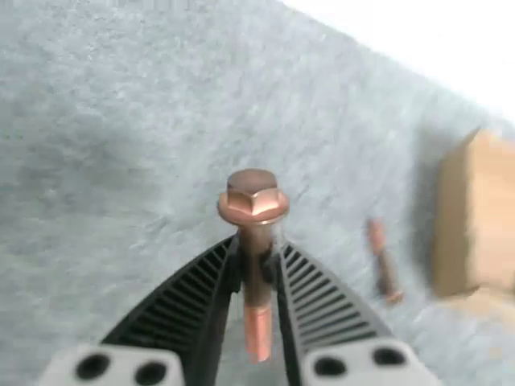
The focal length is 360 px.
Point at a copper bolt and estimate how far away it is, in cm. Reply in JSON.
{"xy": [389, 289], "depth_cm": 29.7}
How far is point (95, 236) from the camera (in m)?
0.274
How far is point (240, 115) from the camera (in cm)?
34.7
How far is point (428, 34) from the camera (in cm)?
39.7
